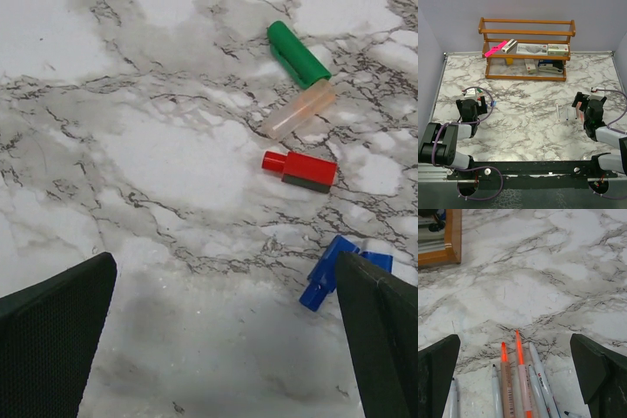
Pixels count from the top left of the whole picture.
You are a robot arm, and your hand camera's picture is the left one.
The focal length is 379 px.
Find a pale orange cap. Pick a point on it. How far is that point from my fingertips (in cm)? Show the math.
Where the fingertips would meet: pixel (224, 261), depth ≈ 14.9 cm
Pale orange cap: pixel (297, 108), depth ≈ 18.3 cm
Ahead = object depth - fingertip depth = 18.3 - 14.9 = 3.4 cm
Right of the fingertips ≈ 3.4 cm
Down from the fingertips ≈ -7.0 cm
Total distance = √(ahead² + right² + down²) = √(3.4² + 3.4² + (-7.0)²) = 8.5 cm
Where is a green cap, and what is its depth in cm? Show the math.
Pixel: (297, 53)
Opposite edges: (283, 67), (305, 47)
Apparent span = √((305 - 283)² + (67 - 47)²) = 30 px
True span ≈ 1.4 cm
Depth = focal length · true span / apparent span = 379 · 1.4 / 30 = 17.7 cm
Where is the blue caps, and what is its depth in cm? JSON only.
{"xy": [327, 272], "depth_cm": 15.9}
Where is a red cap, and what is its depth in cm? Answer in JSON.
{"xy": [301, 169], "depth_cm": 17.3}
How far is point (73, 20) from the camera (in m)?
0.214
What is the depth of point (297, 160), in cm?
17.4
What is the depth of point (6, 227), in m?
0.184
